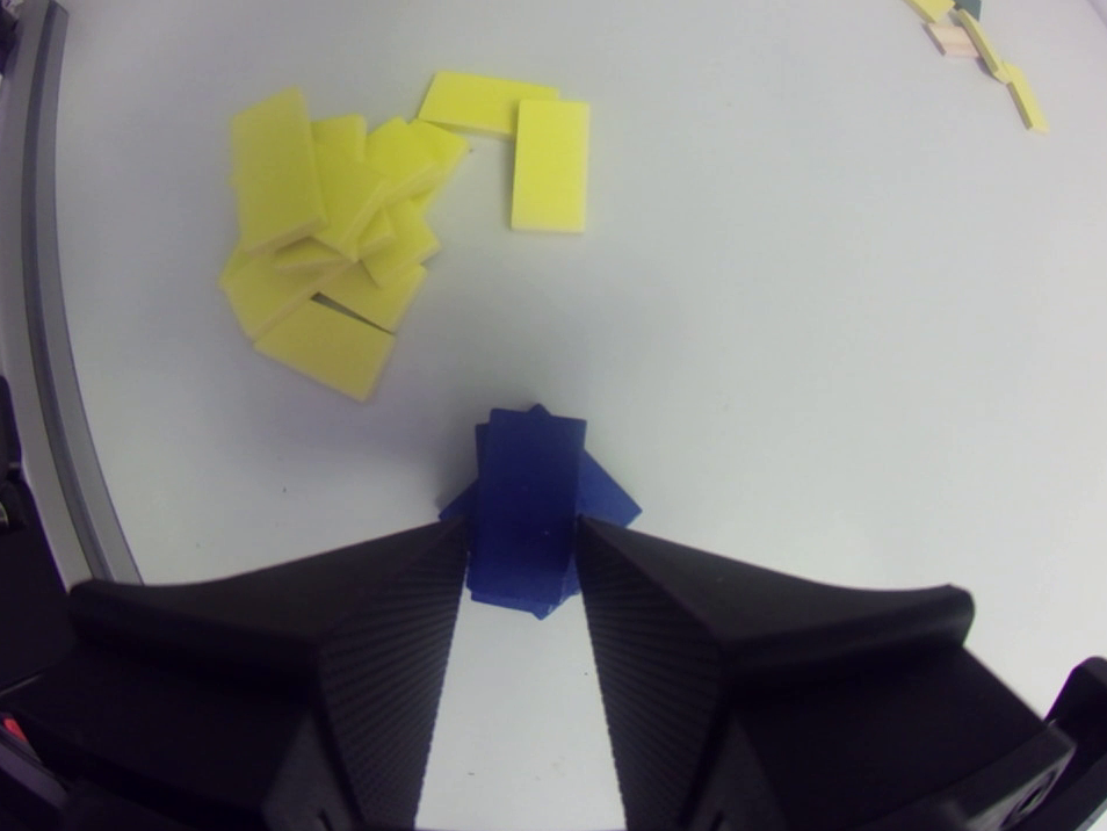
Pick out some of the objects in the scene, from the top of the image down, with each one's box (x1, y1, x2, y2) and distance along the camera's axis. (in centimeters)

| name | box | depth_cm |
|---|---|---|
| yellow rectangular block | [419, 71, 559, 137] | 15.2 |
| yellow rectangular block | [231, 87, 327, 253] | 10.9 |
| yellow rectangular block | [511, 100, 589, 232] | 14.8 |
| yellow rectangular block | [312, 114, 367, 161] | 12.1 |
| yellow rectangular block | [366, 118, 443, 203] | 13.0 |
| yellow rectangular block | [410, 118, 470, 211] | 15.0 |
| yellow rectangular block | [313, 144, 390, 261] | 11.5 |
| yellow rectangular block | [362, 201, 440, 288] | 14.4 |
| yellow rectangular block | [359, 210, 396, 259] | 12.6 |
| yellow rectangular block | [273, 239, 352, 274] | 11.7 |
| yellow rectangular block | [219, 250, 342, 340] | 14.3 |
| yellow rectangular block | [321, 265, 426, 333] | 14.8 |
| yellow rectangular block | [254, 301, 395, 402] | 14.7 |

